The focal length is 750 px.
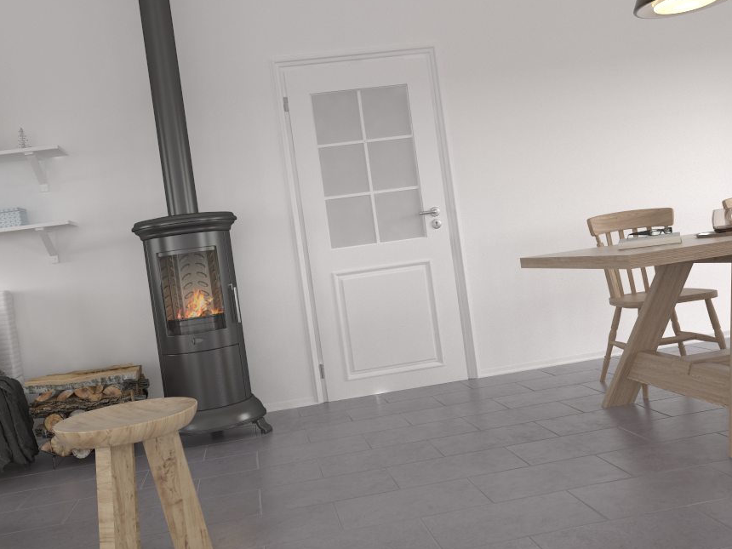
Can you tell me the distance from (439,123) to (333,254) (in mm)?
1041

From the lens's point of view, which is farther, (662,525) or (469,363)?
(469,363)

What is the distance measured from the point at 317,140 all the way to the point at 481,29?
124 centimetres

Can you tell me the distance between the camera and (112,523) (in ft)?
7.11

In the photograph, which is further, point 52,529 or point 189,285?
point 189,285

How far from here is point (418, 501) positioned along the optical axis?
2605 millimetres

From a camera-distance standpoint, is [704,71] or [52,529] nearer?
[52,529]

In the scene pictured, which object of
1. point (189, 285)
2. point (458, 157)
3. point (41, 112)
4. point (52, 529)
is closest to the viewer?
point (52, 529)

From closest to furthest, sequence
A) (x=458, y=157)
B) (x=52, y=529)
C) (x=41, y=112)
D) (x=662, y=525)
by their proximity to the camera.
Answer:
1. (x=662, y=525)
2. (x=52, y=529)
3. (x=41, y=112)
4. (x=458, y=157)

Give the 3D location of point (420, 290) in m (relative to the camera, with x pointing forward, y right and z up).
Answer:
(4.64, 0.33, -0.10)

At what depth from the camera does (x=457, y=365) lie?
4.68 meters

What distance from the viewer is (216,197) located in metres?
4.43

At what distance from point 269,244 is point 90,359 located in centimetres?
122

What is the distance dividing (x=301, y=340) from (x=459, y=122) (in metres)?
1.65

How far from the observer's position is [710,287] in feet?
16.2

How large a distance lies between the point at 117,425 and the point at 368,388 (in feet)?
8.12

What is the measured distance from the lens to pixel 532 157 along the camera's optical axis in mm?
4738

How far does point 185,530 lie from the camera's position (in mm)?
2352

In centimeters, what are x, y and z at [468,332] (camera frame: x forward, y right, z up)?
(469, 63, -36)

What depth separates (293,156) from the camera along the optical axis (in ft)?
14.8

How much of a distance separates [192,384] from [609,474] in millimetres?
2108

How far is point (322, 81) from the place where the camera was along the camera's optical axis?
4529mm

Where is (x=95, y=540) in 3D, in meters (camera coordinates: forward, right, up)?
(2.63, -0.95, -0.93)
